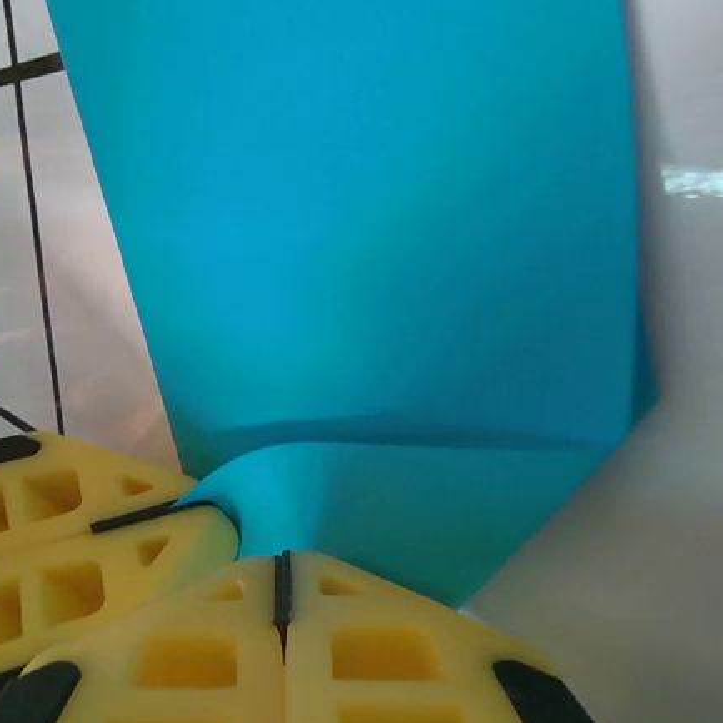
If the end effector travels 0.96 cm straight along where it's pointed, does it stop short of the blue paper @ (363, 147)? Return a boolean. True
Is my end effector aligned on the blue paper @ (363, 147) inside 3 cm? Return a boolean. False
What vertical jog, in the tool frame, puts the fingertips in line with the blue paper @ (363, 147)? 5.8 cm up
